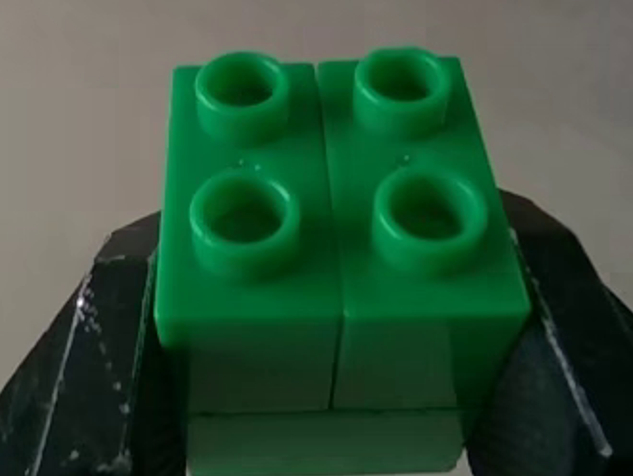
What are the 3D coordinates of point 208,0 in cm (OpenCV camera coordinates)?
(-3.1, -6.8, 21.0)

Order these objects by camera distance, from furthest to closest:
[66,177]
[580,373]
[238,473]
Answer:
[66,177]
[238,473]
[580,373]

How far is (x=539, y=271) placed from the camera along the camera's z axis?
0.072 metres

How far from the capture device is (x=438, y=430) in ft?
0.265

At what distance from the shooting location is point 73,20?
19.9 cm

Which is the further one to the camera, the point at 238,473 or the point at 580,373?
the point at 238,473

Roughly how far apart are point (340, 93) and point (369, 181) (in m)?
0.012

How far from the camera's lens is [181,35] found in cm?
19.8

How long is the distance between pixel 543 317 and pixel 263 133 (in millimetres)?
31

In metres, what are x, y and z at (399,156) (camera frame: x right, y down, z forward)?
(0.008, -0.008, 0.075)

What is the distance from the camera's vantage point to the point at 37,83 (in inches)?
7.14

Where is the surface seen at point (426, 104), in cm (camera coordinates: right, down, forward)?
(1.1, -1.3, 7.5)

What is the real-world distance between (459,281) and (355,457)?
0.027m

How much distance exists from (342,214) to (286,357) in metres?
0.014

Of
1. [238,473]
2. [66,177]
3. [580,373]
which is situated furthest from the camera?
[66,177]

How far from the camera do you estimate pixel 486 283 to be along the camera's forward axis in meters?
0.068

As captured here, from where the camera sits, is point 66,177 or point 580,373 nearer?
point 580,373

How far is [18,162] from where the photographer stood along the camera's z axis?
0.163 metres

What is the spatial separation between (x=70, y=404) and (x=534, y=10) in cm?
19.2

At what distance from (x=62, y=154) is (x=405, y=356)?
0.120 meters

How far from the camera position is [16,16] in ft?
0.652

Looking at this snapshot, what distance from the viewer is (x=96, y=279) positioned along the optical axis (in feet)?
0.235

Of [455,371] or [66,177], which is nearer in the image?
[455,371]
